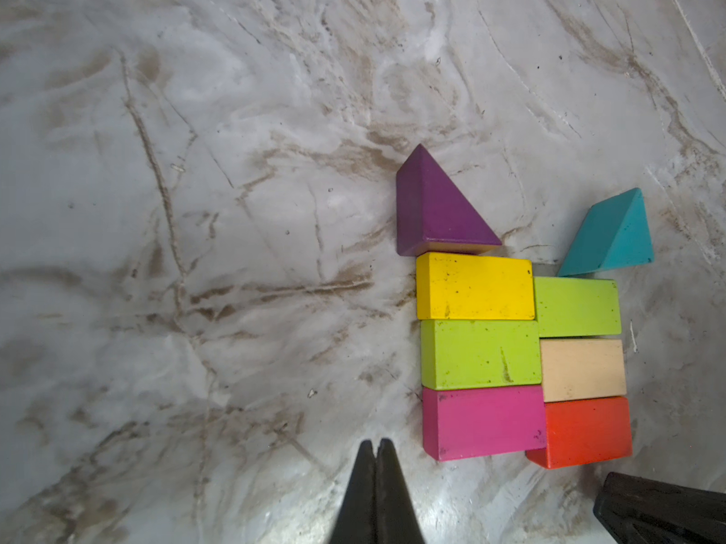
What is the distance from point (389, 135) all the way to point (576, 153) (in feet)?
0.43

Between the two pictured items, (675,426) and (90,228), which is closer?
(90,228)

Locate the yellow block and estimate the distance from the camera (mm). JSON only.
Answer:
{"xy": [475, 286], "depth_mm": 147}

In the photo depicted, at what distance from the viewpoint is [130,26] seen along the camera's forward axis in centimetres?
13.8

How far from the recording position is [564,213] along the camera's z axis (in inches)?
7.45

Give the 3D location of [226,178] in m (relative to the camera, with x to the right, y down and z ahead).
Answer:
(-0.060, -0.038, 0.139)

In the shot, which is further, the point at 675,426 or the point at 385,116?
the point at 675,426

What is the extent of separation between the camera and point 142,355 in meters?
0.12

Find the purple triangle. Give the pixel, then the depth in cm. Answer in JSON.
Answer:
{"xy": [439, 207], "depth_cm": 13.1}

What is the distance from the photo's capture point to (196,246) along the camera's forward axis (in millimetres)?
131

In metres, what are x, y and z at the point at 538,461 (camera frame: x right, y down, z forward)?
(0.089, 0.090, 0.148)

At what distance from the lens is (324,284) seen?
0.14m

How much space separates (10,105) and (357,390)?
171 mm

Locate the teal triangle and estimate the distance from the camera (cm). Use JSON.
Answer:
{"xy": [612, 235], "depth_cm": 16.1}

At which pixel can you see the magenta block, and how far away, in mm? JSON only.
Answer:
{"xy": [483, 422], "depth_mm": 138}

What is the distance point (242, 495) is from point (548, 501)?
156 mm

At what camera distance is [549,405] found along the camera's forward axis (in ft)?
0.49

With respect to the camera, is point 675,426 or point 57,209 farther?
point 675,426

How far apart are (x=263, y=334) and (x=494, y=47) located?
20.9 centimetres

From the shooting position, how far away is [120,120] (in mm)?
131

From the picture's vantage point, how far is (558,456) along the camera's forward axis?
146 millimetres

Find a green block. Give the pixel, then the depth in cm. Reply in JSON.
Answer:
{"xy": [577, 306], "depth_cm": 16.2}
